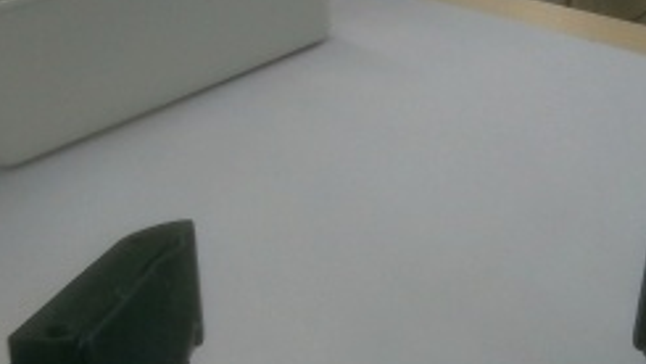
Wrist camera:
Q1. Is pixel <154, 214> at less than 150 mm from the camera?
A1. No

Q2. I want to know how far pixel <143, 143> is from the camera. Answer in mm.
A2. It's roughly 372 mm from the lens.

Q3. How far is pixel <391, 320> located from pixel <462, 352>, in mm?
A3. They're about 32 mm apart.

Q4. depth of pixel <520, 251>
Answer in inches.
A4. It's 10 in away.

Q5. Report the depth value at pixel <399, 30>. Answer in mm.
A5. About 468 mm from the camera.

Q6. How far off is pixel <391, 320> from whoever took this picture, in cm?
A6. That's 23 cm.

